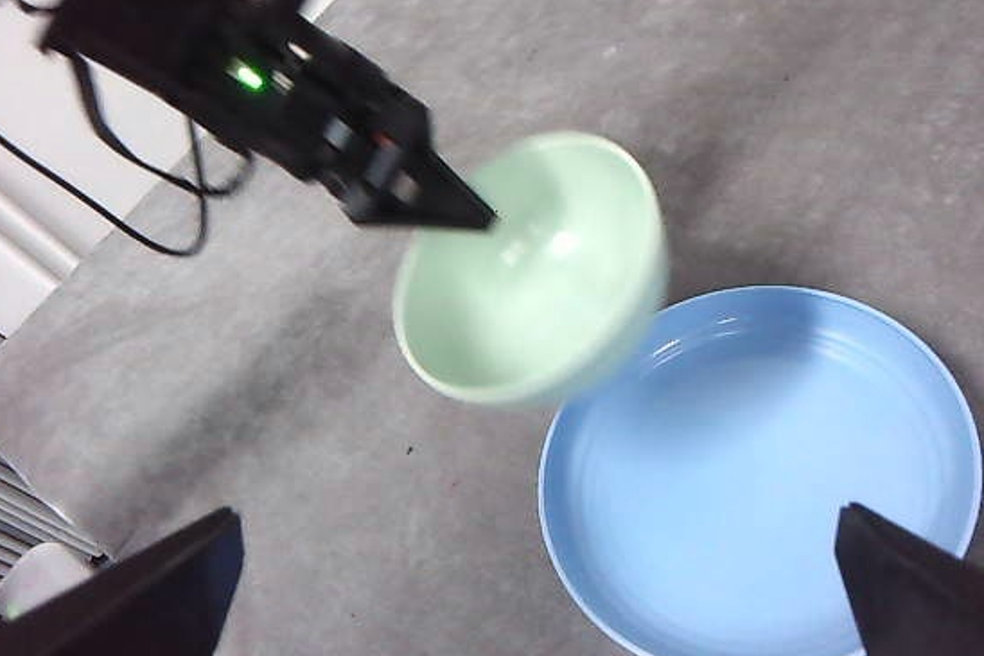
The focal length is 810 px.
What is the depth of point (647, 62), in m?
0.616
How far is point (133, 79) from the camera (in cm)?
32.7
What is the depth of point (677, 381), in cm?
42.9
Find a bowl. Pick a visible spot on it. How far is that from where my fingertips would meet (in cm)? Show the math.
Where the fingertips would meet: pixel (545, 532), depth ≈ 12.3 cm
Bowl: pixel (528, 268), depth ≈ 44.3 cm
Forward = object depth − fingertip depth = 44.3 − 12.3 = 32.0 cm
Right of the fingertips ≈ -0.7 cm
Down from the fingertips ≈ -6.7 cm
Total distance = √(forward² + right² + down²) = √(32.0² + (-0.7)² + (-6.7)²) = 32.7 cm
